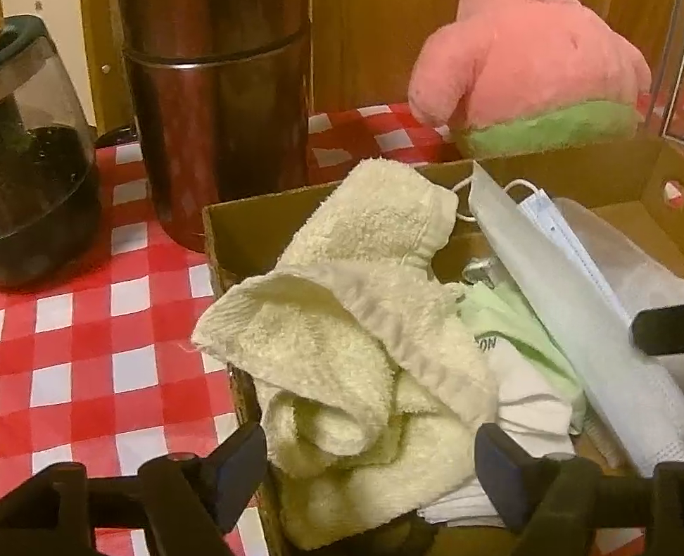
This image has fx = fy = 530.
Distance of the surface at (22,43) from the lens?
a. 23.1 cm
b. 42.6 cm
a
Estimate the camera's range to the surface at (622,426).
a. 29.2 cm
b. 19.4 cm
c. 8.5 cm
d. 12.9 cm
b
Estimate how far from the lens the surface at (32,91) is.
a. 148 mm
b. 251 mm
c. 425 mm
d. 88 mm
b
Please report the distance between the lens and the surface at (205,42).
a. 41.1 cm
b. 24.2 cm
b
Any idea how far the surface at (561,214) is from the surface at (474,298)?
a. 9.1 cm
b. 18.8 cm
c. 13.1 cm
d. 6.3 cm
a
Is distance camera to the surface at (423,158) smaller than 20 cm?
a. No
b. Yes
a
